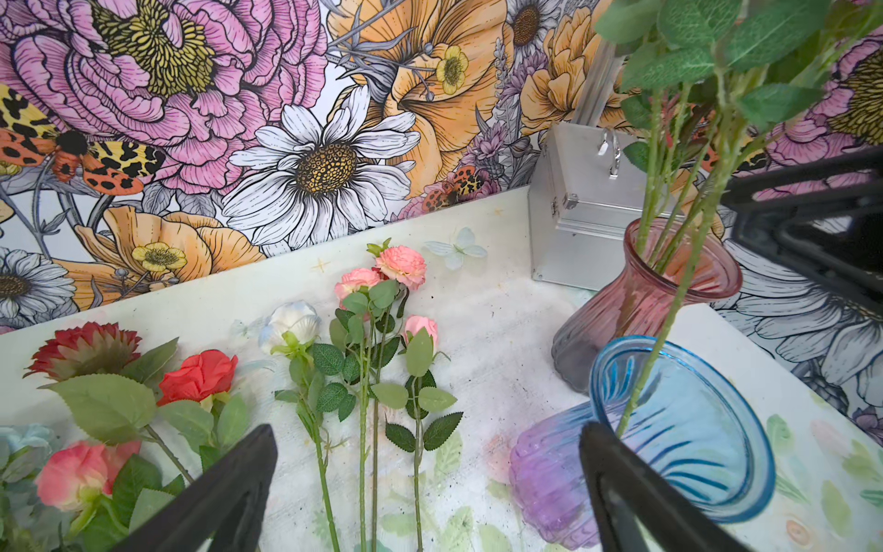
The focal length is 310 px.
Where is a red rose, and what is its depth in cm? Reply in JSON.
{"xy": [203, 376], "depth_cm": 36.4}
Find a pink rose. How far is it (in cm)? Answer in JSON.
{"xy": [81, 470], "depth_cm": 29.1}
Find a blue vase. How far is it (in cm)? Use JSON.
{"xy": [694, 430], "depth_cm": 21.0}
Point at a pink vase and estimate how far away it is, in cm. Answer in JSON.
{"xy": [627, 309], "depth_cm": 33.2}
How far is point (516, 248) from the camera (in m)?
0.606
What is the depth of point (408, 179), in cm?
60.6
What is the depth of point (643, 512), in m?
0.069
